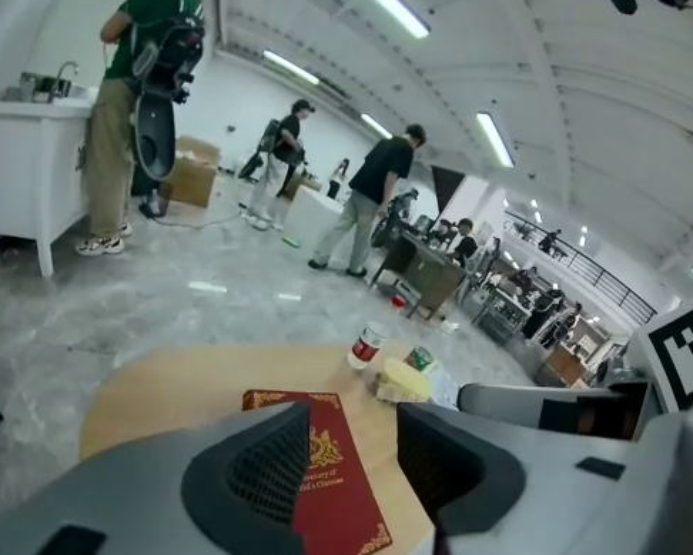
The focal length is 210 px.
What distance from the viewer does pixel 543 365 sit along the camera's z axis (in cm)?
253.6

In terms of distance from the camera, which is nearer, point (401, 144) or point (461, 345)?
point (401, 144)

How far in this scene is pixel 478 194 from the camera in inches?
165.88

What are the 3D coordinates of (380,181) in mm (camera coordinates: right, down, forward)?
(298, -873, 1887)

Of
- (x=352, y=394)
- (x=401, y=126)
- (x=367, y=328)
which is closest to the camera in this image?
(x=352, y=394)

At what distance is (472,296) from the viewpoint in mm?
4212

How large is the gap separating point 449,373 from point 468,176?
474.4cm

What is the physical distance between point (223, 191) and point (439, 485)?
3796mm

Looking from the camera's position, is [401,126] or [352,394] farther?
[401,126]

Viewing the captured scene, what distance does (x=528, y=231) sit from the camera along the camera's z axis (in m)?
4.43

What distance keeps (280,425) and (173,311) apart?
3.876 feet

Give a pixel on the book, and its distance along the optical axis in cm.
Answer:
(331, 485), 22.2 cm

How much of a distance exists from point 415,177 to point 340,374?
634.5cm

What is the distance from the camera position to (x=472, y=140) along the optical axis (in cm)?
333.5

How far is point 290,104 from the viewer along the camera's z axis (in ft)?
13.79

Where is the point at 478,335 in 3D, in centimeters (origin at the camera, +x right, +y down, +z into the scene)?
(217.7, 93.5, 312.5)

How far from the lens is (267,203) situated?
2782 millimetres

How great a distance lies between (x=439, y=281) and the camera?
7.107 feet
